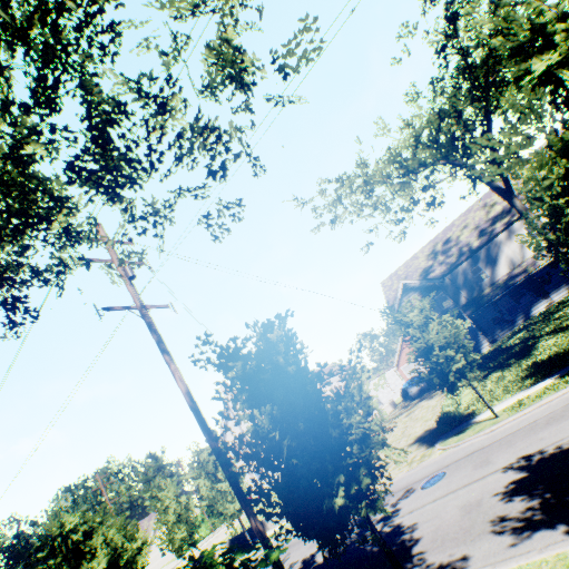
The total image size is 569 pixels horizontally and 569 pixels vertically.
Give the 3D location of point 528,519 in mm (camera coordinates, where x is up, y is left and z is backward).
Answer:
(-4822, -4992, -6799)

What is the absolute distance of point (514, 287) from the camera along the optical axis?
2835cm

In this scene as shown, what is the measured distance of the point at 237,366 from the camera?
6624mm

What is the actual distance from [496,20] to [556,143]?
224 centimetres

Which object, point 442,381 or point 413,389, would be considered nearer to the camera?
point 442,381

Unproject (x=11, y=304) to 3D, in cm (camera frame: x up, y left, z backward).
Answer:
(-42, 518, -690)

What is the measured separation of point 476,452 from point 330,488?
9.24 m

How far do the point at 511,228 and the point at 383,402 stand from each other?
77.0 ft

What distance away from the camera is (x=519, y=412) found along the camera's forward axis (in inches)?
515

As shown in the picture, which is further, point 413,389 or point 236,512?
point 413,389

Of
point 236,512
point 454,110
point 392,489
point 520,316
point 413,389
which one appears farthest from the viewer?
point 413,389

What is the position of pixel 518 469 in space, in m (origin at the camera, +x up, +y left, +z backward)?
(-5.00, -6.30, -9.06)

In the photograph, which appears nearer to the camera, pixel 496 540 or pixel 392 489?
pixel 496 540

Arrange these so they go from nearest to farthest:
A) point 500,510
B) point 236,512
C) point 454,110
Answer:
point 500,510
point 454,110
point 236,512

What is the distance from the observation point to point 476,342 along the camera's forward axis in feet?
94.2

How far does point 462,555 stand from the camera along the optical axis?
7059 mm

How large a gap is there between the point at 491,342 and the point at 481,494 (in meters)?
23.4

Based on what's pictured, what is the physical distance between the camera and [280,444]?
616 cm

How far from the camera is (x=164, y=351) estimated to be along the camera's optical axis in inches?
363

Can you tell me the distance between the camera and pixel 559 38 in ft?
13.3

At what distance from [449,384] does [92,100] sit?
603 inches

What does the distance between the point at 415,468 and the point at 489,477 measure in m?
6.04

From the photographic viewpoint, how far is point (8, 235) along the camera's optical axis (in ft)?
17.6
